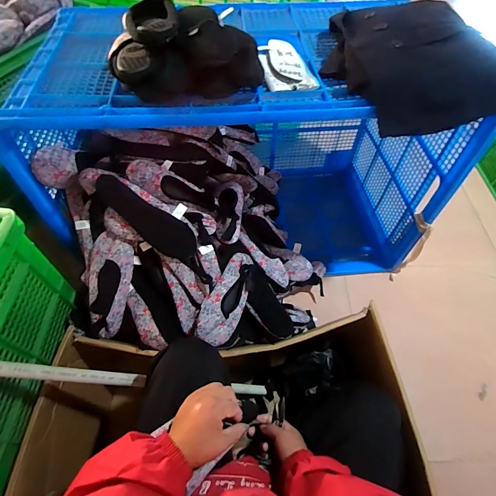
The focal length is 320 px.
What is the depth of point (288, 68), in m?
0.707
